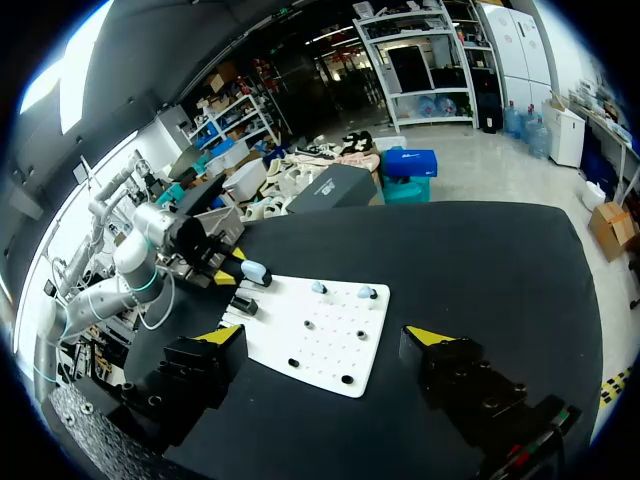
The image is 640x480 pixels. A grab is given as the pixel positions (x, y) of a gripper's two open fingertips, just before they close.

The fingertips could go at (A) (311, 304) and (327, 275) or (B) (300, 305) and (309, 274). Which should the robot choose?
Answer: A

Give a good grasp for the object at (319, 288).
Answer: [[315, 299], [325, 280]]

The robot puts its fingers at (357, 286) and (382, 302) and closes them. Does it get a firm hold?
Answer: Yes

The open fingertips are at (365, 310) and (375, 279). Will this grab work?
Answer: Yes

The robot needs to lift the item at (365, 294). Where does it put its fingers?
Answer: [[367, 309], [370, 279]]

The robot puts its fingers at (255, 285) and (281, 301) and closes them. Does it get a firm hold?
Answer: No

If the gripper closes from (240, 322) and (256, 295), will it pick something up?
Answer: Yes

